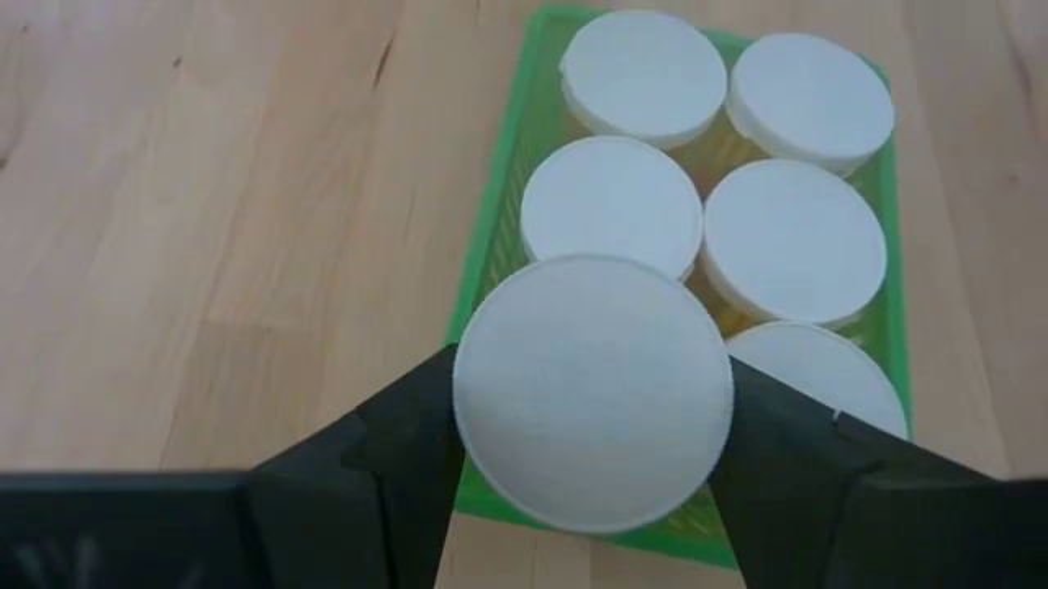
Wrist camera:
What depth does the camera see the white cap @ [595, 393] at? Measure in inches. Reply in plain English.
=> From the viewpoint of this photo, the white cap @ [595, 393] is 3.4 in away.
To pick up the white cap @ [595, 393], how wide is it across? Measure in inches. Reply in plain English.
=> Side to side, the width of the white cap @ [595, 393] is about 1.8 in.
